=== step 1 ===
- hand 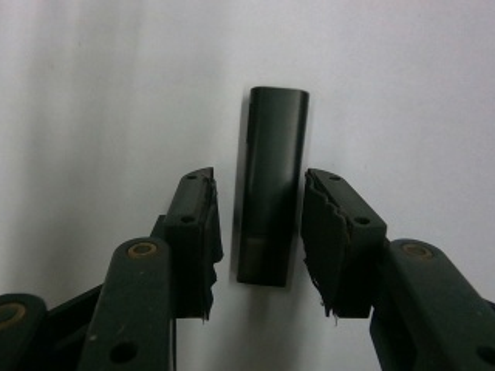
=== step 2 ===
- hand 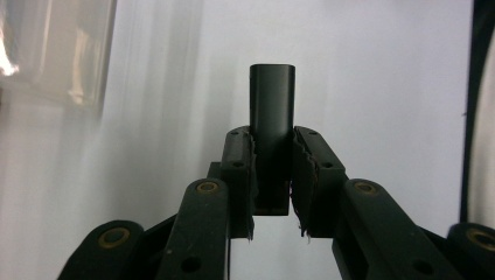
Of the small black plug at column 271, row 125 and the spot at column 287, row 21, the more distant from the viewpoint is the spot at column 287, row 21.
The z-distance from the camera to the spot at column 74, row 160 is 18 cm.
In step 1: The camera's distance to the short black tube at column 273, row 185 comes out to 11 cm.
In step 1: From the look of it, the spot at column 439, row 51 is 11 cm from the camera.
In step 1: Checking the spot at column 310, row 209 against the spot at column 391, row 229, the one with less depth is the spot at column 310, row 209.
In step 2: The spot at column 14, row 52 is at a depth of 18 cm.
